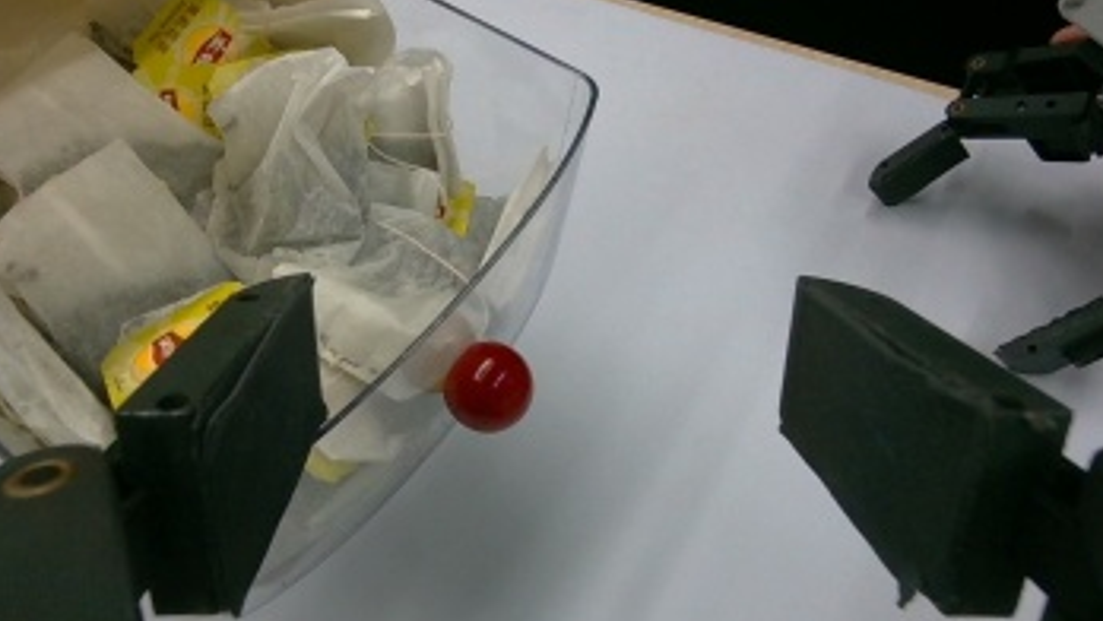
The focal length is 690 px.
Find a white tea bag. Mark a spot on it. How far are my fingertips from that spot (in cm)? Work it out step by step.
Where the fingertips would meet: at (556, 315), depth: about 11.4 cm
White tea bag: at (99, 248), depth: about 14.5 cm
Forward = object depth - fingertip depth = 14.5 - 11.4 = 3.1 cm
Right of the fingertips: about -9.4 cm
Down from the fingertips: about -1.2 cm
Straight-line distance = sqrt(forward^2 + right^2 + down^2) = sqrt(3.1^2 + (-9.4)^2 + (-1.2)^2) = 10.0 cm
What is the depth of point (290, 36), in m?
0.174
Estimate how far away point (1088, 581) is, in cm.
5.9
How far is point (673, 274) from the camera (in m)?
0.312
